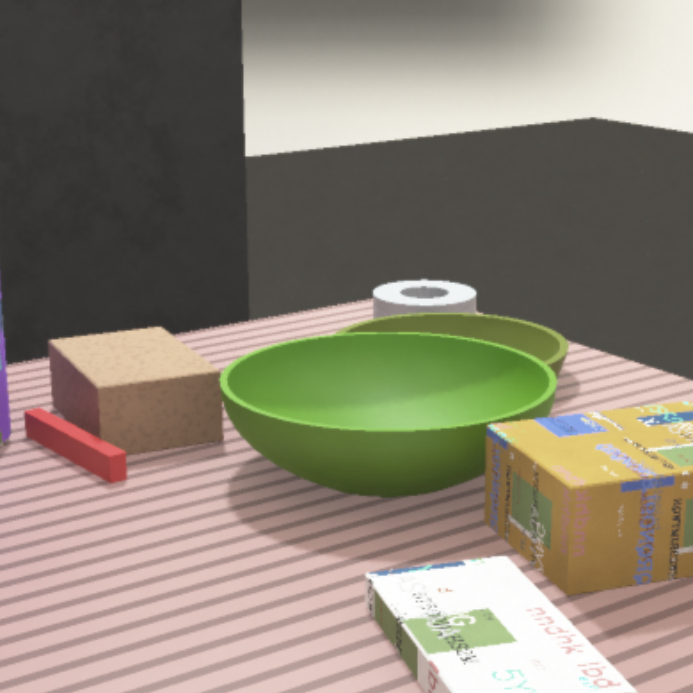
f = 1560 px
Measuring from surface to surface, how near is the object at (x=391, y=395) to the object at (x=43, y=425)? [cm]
5
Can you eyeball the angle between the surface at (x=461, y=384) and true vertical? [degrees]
37
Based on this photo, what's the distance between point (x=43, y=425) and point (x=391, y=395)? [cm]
18
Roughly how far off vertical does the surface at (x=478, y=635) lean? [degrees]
90
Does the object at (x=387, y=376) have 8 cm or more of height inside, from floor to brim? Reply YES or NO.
NO
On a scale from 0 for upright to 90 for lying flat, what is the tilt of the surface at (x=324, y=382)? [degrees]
37
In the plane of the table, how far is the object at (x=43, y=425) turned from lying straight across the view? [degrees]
52
